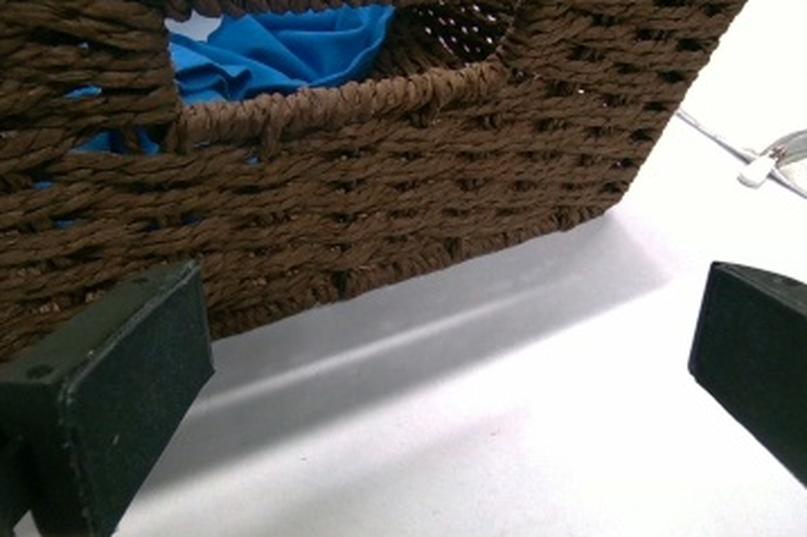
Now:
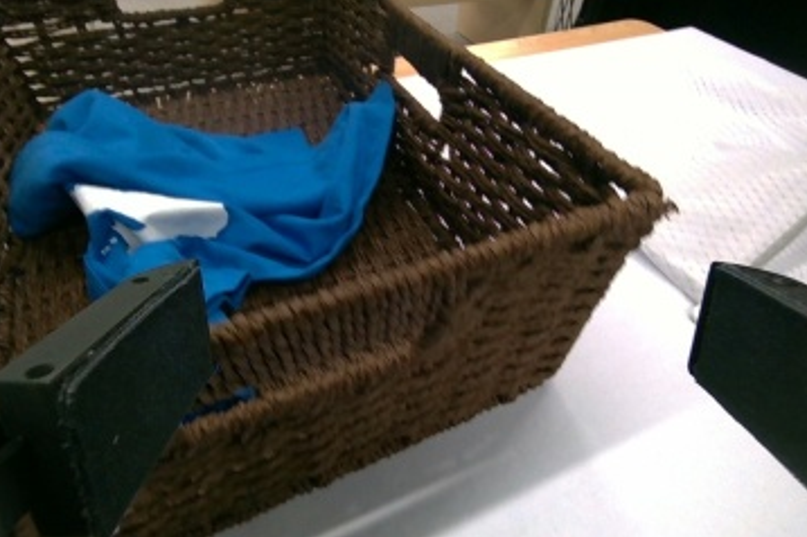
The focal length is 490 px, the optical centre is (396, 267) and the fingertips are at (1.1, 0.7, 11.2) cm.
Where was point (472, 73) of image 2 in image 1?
out of view
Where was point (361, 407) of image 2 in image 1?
[414, 156]
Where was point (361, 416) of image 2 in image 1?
[411, 177]
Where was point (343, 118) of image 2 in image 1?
out of view
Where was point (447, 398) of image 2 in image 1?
[509, 188]
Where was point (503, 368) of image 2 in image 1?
[574, 163]
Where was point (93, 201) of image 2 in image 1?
out of view
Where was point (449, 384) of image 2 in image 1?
[515, 164]
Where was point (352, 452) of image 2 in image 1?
[391, 245]
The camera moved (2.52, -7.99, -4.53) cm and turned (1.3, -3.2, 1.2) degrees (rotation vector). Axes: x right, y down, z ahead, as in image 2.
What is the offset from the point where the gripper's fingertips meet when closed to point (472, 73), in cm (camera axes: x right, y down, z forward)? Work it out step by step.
Same point in image 1: out of view, so can't triangulate
Depth by eye ≈ 25.6 cm
Right of the camera = (x − centre x) × depth / focal length = (472 − 396) × 25.6 / 490 = 4.0 cm
Down from the camera = (y − centre y) × depth / focal length = (73 − 267) × 25.6 / 490 = -10.1 cm
Offset = (right, down, depth) − fingertips = (4.0, -10.1, 25.6) − (1.1, 0.7, 11.2) = (2.9, -10.8, 14.4) cm
Is that point where the fingertips would close? no
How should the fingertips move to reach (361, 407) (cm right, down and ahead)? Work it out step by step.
Same point in image 1: (414, 156)
Lens distortion: small
With the camera's turn undone = (414, 156) rotated by (-1.3, 3.2, -1.2) degrees = (439, 167)
Disparity in y = 167 − 407 = -240 px
Pixels from centre = 167 − 267 = -100 px
Depth = (focal length × move down − pixels from centre × move ahead) / disparity = (490 × (-7.99) − (-100) × (-4.53)) / (-240) = (-3915.1 − 453) / (-240) = -4368.1 / (-240) = 18.2 cm
Right of the camera = (x − centre x) × depth / focal length = (361 − 396) × 18.2 / 490 = -1.3 cm
Down from the camera = (y − centre y) × depth / focal length = (407 − 267) × 18.2 / 490 = 5.2 cm
Offset = (right, down, depth) − fingertips = (-1.3, 5.2, 18.2) − (1.1, 0.7, 11.2) = (-2.4, 4.5, 7.0) cm
Is that point where the fingertips would close? no
